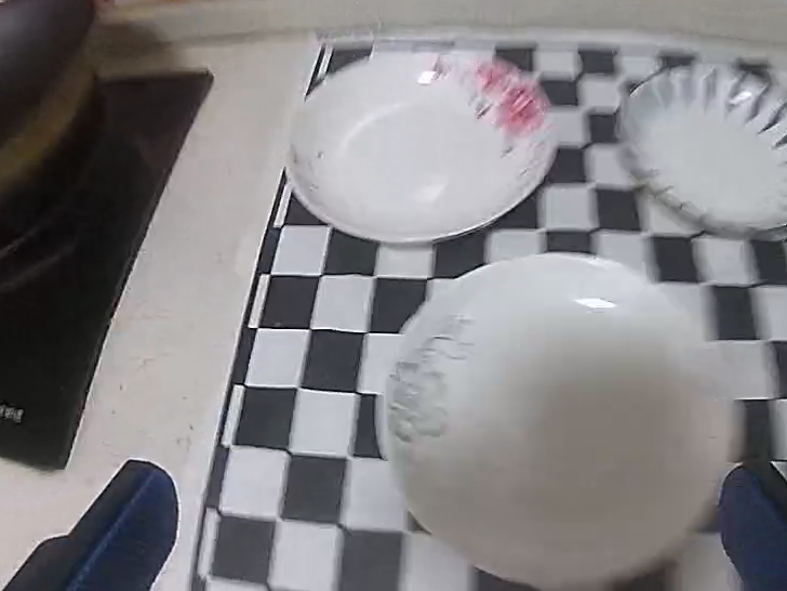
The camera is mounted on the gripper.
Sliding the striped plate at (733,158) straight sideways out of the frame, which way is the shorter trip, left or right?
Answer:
Right.
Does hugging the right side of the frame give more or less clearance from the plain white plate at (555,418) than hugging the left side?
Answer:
Less.
